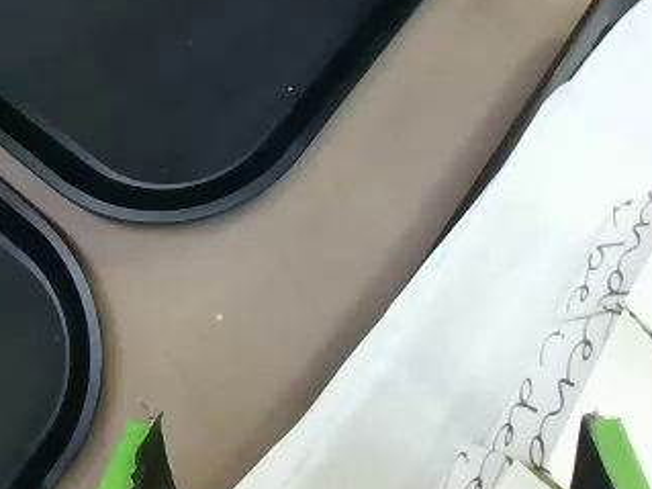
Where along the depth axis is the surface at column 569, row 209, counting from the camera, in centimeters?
About 23.5 cm
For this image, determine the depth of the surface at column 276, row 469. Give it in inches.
About 8.0 in
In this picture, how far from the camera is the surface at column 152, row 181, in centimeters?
About 24.9 cm
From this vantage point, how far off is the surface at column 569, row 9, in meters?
About 0.274 m
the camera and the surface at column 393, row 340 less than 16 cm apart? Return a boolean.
False
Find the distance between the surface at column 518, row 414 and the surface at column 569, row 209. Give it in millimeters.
About 71 mm
